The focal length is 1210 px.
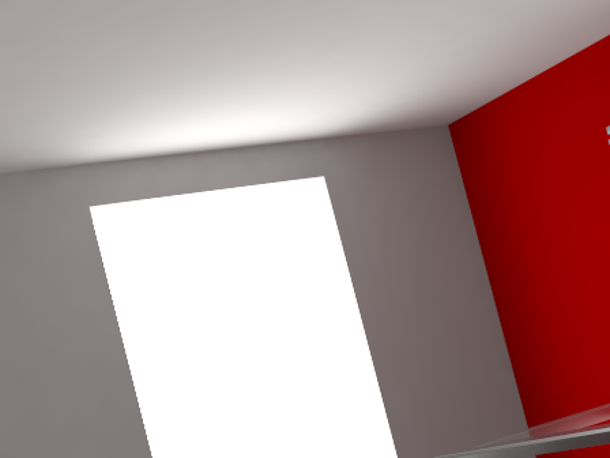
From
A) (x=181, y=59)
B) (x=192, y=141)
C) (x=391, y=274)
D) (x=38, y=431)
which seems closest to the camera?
(x=181, y=59)

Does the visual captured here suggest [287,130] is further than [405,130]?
No

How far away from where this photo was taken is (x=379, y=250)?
645 cm

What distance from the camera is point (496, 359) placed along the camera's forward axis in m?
6.64

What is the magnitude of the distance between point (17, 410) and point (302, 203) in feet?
6.64

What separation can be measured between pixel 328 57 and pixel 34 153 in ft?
4.45

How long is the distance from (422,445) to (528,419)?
0.73 metres

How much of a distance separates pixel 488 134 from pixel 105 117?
2.36 metres

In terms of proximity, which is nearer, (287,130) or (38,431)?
(38,431)

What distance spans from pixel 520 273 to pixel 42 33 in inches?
131

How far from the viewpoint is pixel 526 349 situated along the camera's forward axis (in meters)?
6.56

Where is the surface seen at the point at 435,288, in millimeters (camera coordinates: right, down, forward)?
(710, 322, 6563)

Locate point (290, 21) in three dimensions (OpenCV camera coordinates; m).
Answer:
(-0.05, -0.74, 4.46)

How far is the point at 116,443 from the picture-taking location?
5.47 m

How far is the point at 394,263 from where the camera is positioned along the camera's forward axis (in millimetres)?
6472

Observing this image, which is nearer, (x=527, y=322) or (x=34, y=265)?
(x=34, y=265)

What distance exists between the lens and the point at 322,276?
6.55m

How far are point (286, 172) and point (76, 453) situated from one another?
1821mm

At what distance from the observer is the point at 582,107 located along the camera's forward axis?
5983mm

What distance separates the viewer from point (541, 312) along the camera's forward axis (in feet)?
21.1

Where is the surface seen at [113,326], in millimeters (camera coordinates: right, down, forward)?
(-876, 451, 5617)

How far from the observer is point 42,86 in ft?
14.8

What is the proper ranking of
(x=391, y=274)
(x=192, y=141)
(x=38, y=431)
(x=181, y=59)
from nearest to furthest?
1. (x=181, y=59)
2. (x=38, y=431)
3. (x=192, y=141)
4. (x=391, y=274)
